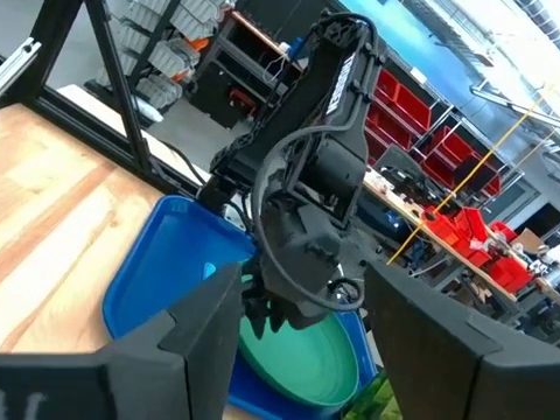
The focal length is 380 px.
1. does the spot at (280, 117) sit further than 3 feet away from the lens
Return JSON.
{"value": false}
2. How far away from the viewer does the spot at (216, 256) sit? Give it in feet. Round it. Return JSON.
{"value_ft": 2}
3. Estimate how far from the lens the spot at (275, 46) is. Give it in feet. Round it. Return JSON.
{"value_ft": 11}
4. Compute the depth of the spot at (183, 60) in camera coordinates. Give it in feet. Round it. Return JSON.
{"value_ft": 8}
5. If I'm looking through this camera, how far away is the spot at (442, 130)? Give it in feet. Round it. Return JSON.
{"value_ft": 13}
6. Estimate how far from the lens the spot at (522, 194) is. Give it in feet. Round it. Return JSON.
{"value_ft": 16}
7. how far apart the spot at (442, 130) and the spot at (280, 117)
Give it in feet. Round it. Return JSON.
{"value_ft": 13}
